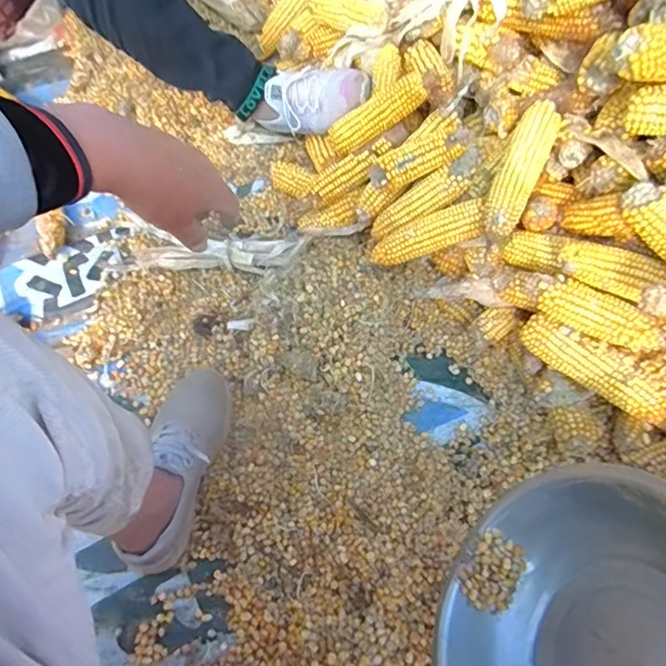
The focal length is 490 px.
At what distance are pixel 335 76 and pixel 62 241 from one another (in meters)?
0.503

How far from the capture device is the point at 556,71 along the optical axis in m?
0.683

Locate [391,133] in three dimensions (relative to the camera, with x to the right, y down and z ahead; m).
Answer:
(0.086, -0.295, 0.728)

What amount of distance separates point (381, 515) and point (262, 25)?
35.99 inches

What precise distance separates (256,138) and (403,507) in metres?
0.658

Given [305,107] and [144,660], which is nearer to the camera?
[144,660]

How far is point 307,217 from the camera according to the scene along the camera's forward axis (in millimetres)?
800

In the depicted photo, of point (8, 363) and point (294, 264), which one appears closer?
point (8, 363)

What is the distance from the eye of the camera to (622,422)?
57.5 centimetres

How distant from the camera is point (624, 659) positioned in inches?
16.03

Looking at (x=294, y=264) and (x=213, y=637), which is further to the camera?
(x=294, y=264)

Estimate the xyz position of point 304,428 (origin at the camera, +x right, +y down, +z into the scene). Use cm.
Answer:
(-3.8, 12.6, 64.9)

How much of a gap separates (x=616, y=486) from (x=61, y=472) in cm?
44.6

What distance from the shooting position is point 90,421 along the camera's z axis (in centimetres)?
34.4

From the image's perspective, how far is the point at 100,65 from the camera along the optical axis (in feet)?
3.102

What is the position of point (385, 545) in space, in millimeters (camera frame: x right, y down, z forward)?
(62, 254, 588)

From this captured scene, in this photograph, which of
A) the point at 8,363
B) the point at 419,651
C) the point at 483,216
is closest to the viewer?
the point at 8,363

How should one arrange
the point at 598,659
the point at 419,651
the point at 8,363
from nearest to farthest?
the point at 8,363 < the point at 598,659 < the point at 419,651

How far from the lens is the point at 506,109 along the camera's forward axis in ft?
2.236

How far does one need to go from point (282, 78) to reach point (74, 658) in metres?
0.769

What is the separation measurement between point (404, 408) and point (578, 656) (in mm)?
338

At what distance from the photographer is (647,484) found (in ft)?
1.325

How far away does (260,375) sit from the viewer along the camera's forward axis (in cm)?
66.8
